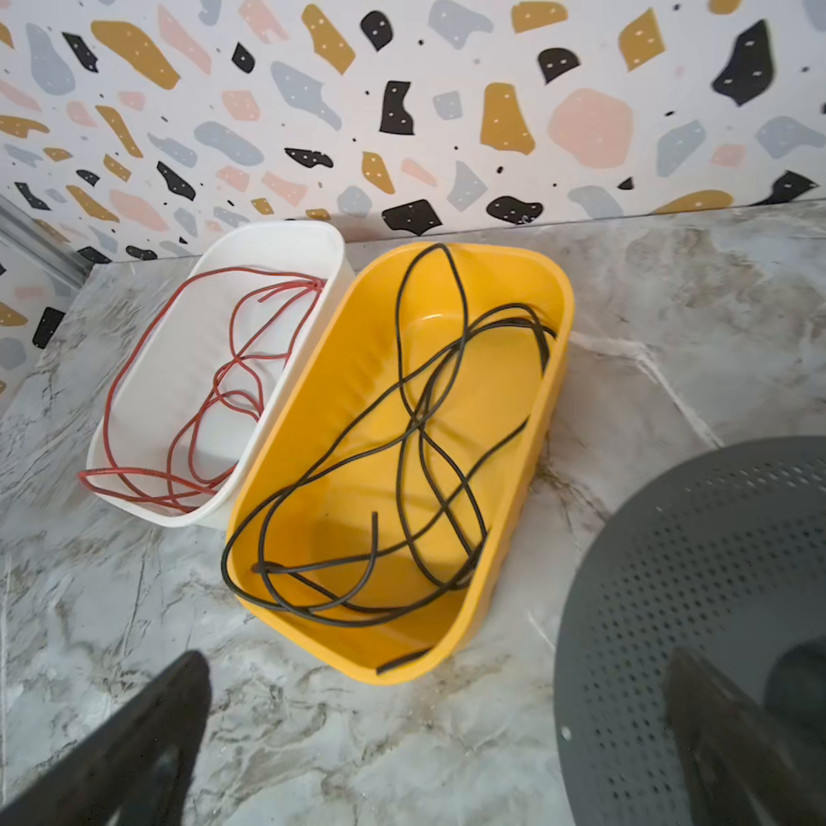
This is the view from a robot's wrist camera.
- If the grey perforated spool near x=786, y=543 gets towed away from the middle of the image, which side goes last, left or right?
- Left.
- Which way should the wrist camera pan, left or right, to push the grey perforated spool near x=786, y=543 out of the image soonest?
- Left.
